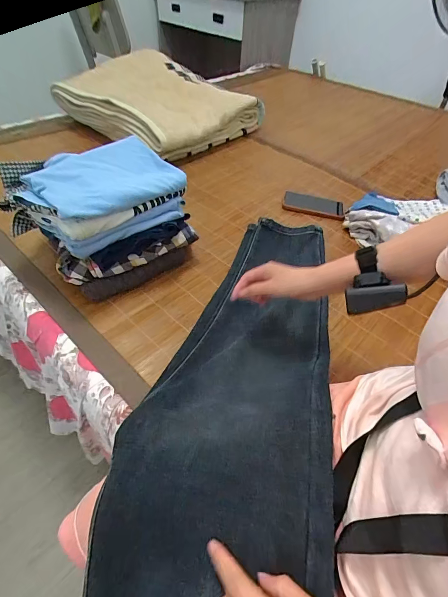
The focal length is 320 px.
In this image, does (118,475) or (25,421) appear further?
(25,421)

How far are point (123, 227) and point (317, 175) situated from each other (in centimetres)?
63.2

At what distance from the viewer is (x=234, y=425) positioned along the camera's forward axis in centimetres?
38.8

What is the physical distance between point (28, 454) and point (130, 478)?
2.281 ft

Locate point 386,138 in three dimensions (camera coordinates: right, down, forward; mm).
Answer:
(606, -598, 1211)

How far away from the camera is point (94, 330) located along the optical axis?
55.6 cm

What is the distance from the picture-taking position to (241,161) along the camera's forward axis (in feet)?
3.289

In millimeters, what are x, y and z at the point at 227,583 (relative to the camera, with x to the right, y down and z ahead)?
(3, 240, 273)

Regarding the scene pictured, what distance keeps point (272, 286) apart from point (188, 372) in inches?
7.16

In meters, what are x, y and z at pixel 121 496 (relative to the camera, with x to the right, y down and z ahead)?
(-0.107, 0.208, 0.340)

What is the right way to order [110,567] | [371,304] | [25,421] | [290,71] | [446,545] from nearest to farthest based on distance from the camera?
[446,545] < [110,567] < [371,304] < [25,421] < [290,71]

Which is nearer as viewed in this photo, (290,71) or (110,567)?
(110,567)

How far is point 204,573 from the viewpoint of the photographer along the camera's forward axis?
0.995 feet

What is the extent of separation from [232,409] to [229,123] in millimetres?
934

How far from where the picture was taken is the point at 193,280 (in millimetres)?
658

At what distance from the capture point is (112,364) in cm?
51.4

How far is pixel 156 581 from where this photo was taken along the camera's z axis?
305 mm

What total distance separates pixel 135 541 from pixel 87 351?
290 mm

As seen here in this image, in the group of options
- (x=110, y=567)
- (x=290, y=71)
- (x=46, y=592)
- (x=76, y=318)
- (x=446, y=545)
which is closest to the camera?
(x=446, y=545)

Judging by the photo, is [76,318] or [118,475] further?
[76,318]

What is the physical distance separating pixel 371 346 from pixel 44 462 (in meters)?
0.849

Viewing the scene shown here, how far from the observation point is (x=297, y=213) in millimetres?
838

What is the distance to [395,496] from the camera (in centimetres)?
26.9
